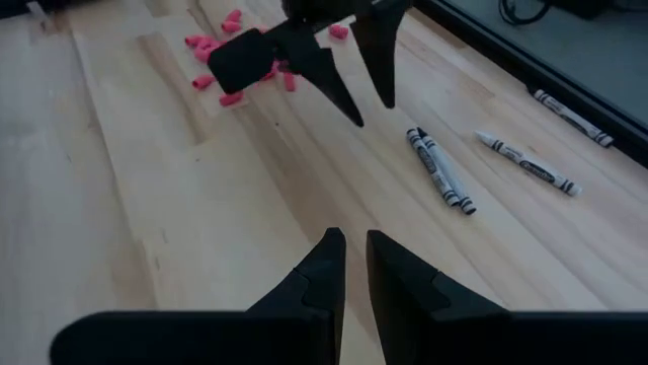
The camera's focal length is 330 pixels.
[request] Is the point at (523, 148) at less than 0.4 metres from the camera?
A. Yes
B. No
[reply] A
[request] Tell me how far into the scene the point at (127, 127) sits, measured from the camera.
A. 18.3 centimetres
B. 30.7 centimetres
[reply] B
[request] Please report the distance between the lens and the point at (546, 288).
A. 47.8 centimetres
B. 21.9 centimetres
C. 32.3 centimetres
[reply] B
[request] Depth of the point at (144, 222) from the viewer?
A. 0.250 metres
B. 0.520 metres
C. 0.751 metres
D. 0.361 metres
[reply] A
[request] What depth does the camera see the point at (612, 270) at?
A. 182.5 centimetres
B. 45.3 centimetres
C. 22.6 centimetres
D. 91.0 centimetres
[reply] C
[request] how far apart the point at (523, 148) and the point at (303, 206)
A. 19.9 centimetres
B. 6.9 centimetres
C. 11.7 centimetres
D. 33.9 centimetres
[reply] A
